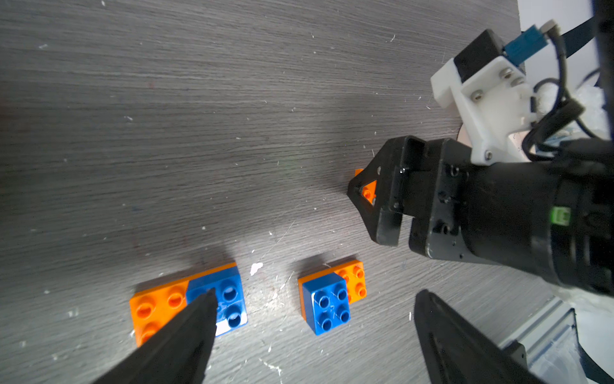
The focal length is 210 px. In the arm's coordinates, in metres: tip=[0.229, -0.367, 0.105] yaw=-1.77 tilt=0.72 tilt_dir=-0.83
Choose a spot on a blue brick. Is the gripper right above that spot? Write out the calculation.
Blue brick: at (325, 291)
Going straight down, the gripper lands at: (261, 261)
Error right in the image ~ 0.042 m
Error up in the image ~ -0.019 m
Image right, in the arm's axes = (cos(yaw), sin(yaw)) = (cos(-1.77), sin(-1.77)) = (-0.198, -0.980)
Image up, in the arm's axes = (-sin(yaw), cos(yaw)) = (0.980, -0.198)
Move = error right * image right + error up * image up = 0.042 * (-0.198, -0.980) + (-0.019) * (0.980, -0.198) = (-0.027, -0.037) m
New position = tip + move = (0.229, -0.367) + (-0.027, -0.037) = (0.202, -0.404) m
Distance to move = sqrt((-0.027)**2 + (-0.037)**2) = 0.046 m
Lined up (within 0.02 m)? 0.046 >= 0.02, so no
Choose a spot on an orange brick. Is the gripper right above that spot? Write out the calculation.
Orange brick: at (158, 303)
Going straight down, the gripper lands at: (261, 261)
Error right in the image ~ -0.067 m
Error up in the image ~ -0.015 m
Image right, in the arm's axes = (cos(yaw), sin(yaw)) = (cos(-1.77), sin(-1.77)) = (-0.198, -0.980)
Image up, in the arm's axes = (-sin(yaw), cos(yaw)) = (0.980, -0.198)
Move = error right * image right + error up * image up = -0.067 * (-0.198, -0.980) + (-0.015) * (0.980, -0.198) = (-0.001, 0.069) m
New position = tip + move = (0.229, -0.367) + (-0.001, 0.069) = (0.228, -0.298) m
Distance to move = sqrt((-0.001)**2 + 0.069**2) = 0.069 m
Lined up (within 0.02 m)? 0.069 >= 0.02, so no
